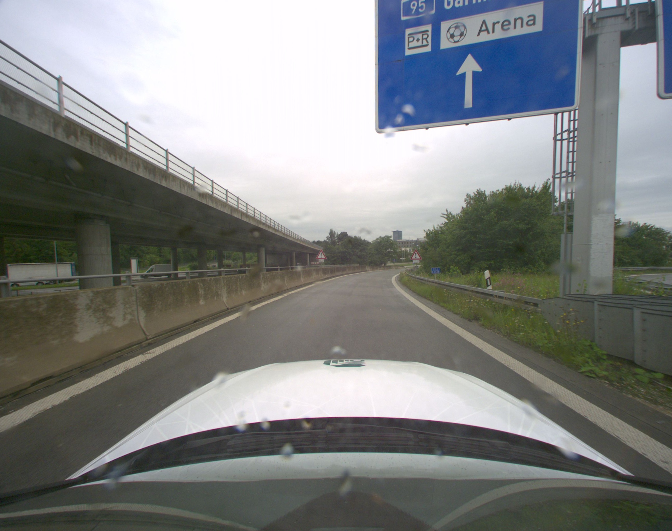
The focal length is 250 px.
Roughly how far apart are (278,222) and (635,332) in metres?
36.4

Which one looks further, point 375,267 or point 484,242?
point 375,267

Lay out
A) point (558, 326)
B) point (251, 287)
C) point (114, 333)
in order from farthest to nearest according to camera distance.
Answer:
1. point (251, 287)
2. point (558, 326)
3. point (114, 333)

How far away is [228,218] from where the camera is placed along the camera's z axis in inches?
842

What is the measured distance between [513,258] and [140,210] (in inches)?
1025

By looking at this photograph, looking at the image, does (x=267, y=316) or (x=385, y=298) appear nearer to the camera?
(x=267, y=316)

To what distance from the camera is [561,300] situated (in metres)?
4.79

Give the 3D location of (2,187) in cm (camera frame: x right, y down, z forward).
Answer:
(-1127, -252, 837)

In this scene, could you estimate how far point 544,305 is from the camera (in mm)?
5032

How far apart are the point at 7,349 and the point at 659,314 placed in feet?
26.0

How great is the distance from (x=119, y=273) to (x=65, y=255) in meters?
86.1

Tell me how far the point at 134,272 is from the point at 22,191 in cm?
733

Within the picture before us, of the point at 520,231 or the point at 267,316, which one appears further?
the point at 520,231

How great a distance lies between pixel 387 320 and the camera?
6.67m

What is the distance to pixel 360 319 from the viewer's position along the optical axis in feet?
22.1

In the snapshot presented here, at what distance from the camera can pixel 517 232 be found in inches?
782

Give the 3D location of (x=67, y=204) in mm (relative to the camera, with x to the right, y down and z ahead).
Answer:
(-11355, -2453, 10441)

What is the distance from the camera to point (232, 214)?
62.3ft

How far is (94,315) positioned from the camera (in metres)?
3.80

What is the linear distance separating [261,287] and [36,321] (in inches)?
291

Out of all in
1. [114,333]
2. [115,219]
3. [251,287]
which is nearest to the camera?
[114,333]

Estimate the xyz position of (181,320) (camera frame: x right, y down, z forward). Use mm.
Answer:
(-3524, 1231, 5557)

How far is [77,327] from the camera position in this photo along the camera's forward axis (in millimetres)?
3542
